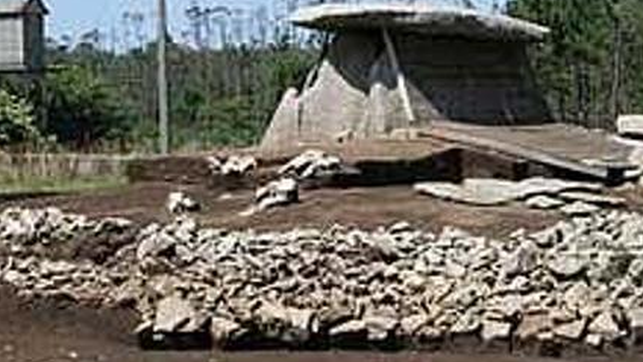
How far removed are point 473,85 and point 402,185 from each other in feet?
14.4

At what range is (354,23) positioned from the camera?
24511mm

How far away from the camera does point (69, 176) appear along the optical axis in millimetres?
33256

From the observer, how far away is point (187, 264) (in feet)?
55.4

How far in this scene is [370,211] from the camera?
19002 millimetres

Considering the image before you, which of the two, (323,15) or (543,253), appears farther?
(323,15)

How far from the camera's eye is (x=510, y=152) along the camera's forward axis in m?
21.8

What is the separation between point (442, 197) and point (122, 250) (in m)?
3.77

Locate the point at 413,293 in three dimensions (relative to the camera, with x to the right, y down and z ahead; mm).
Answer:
(804, 985, 15729)

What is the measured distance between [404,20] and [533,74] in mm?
3276

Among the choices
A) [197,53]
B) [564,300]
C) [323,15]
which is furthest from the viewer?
[197,53]

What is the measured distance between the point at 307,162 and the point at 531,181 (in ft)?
8.57

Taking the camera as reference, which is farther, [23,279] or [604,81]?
[604,81]

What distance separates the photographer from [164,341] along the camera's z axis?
15.3 meters

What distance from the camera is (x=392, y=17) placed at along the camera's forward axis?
24152mm

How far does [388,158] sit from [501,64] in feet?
15.9

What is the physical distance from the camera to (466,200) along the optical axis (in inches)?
767

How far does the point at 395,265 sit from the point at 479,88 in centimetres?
901

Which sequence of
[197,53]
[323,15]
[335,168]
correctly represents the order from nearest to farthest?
[335,168], [323,15], [197,53]

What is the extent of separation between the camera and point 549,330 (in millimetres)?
14876

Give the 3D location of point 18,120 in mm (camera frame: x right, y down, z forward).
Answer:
(-7383, -1481, 44463)

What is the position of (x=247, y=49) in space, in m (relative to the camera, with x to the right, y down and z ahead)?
(-2.94, -5.29, 72.38)

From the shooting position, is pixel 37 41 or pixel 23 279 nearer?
pixel 23 279
